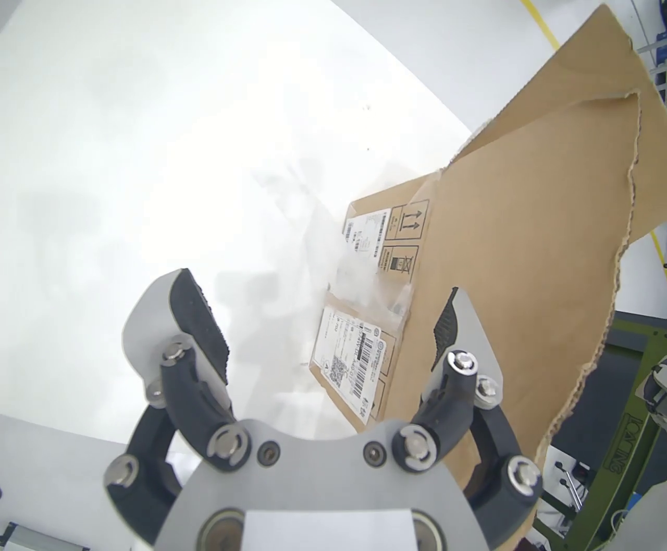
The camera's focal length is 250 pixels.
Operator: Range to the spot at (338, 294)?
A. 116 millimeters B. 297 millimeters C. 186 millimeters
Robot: B. 297 millimeters
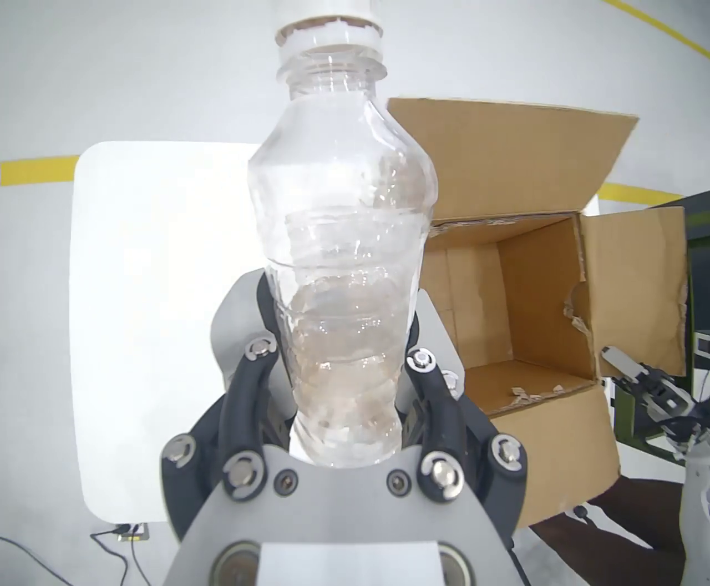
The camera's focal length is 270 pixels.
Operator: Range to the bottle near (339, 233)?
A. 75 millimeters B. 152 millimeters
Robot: A. 75 millimeters
